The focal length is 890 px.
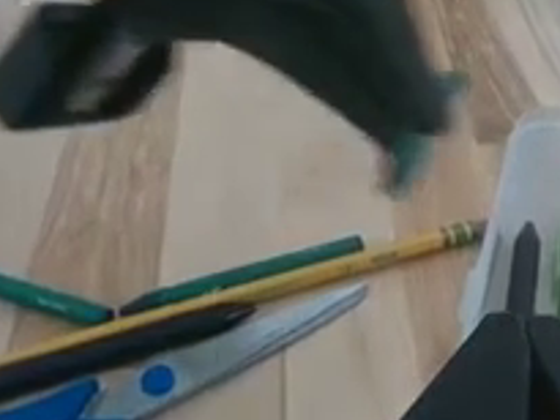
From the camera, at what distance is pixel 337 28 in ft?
0.738

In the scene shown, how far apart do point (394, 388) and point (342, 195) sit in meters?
0.101

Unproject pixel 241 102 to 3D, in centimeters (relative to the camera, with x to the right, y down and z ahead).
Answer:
(-1.6, -5.0, 41.9)

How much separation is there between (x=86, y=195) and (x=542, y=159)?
0.603 feet

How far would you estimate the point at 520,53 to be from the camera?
0.448 meters

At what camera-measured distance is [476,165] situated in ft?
1.231

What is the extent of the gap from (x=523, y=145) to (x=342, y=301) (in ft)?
0.316

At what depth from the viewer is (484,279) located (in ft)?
0.900

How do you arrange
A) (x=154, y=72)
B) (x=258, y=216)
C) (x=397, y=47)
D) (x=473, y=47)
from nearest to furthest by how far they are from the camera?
(x=397, y=47)
(x=154, y=72)
(x=258, y=216)
(x=473, y=47)

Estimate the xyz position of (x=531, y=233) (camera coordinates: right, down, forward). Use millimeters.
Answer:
(96, 9, 329)

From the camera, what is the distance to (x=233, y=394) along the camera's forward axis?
0.951 ft

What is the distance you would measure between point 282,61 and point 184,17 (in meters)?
0.027

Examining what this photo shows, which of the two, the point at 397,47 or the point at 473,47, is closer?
the point at 397,47

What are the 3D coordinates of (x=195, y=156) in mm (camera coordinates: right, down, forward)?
(-34, -23, 388)

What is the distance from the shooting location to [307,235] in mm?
346

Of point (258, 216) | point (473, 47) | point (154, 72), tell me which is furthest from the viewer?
point (473, 47)

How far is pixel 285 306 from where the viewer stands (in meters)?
0.319

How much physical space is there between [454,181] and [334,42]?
15.6cm

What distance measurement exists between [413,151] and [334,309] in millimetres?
98

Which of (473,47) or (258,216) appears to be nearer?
(258,216)

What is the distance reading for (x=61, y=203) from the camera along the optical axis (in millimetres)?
368

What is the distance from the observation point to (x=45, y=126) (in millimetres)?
261
